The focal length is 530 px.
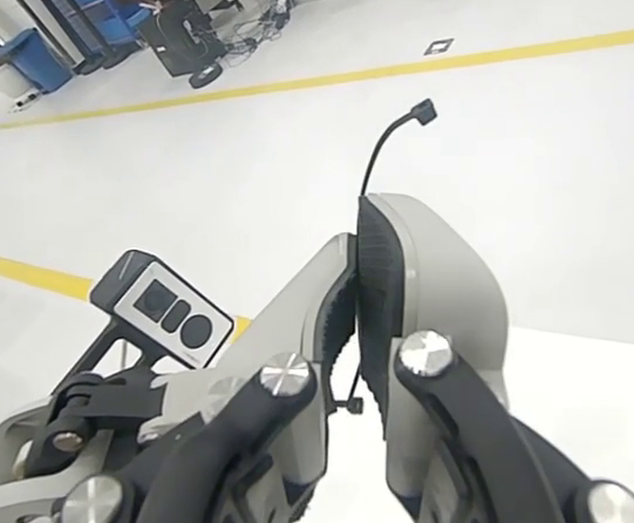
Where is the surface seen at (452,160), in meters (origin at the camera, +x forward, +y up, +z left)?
(1.793, 0.364, -0.488)

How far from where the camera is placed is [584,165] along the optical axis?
1.490 m

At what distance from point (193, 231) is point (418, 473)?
2249 mm

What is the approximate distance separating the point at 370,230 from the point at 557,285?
1.301m

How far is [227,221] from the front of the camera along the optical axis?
220.2cm

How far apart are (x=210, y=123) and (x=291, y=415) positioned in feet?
10.131

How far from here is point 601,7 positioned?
1985 millimetres

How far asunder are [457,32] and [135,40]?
3422 millimetres

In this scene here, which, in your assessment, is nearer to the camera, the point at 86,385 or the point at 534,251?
the point at 86,385

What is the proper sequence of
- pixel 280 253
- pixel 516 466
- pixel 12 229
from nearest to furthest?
pixel 516 466 → pixel 280 253 → pixel 12 229

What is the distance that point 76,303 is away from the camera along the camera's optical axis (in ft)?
7.555

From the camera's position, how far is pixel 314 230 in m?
1.890

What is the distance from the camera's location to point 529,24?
7.113 feet

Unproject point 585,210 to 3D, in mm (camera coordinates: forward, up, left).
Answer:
(1383, 145, -750)

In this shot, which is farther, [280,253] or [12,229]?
[12,229]

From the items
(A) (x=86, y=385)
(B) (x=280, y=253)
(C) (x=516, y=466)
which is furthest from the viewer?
(B) (x=280, y=253)

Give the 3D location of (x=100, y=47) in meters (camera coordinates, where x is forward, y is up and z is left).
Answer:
(4.889, 2.015, 1.994)

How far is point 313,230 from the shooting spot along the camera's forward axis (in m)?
1.896

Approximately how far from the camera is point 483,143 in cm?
178.3

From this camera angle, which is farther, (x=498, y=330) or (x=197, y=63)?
(x=197, y=63)

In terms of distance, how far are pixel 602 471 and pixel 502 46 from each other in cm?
216.9

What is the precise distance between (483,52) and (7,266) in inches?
102.47

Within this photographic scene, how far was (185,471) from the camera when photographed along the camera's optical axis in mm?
76
